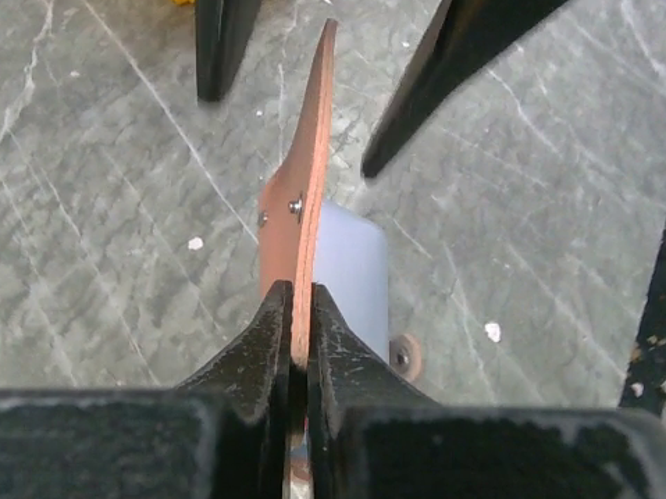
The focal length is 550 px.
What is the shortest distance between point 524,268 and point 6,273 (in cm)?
26.8

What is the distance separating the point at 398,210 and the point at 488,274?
0.06 m

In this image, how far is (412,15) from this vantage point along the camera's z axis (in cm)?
40.9

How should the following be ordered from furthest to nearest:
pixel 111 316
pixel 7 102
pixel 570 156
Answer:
pixel 570 156, pixel 7 102, pixel 111 316

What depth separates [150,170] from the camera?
0.934ft

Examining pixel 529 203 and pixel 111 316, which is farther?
pixel 529 203

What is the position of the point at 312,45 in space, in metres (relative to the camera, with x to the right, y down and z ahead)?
(-0.014, -0.139, 0.365)

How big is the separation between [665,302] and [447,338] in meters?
0.16

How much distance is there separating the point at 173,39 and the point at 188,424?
345 mm

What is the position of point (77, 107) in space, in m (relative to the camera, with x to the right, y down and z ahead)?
(-0.142, -0.079, 0.292)

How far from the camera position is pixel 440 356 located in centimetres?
27.4

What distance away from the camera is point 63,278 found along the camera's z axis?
24.5cm

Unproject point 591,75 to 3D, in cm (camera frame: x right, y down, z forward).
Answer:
(20.2, -13.6, 42.8)

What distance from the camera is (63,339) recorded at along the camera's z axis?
0.23 meters

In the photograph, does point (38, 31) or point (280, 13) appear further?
point (280, 13)

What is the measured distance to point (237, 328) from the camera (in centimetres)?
25.4

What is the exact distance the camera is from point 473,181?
0.34m

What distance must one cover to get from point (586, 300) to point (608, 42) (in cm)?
26.5

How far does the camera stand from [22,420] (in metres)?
0.04

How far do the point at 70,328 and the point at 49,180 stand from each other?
8.2 cm

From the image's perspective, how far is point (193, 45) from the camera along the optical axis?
338 millimetres

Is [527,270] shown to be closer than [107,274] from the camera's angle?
No

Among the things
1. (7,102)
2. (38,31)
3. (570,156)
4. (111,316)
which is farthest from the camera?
(570,156)
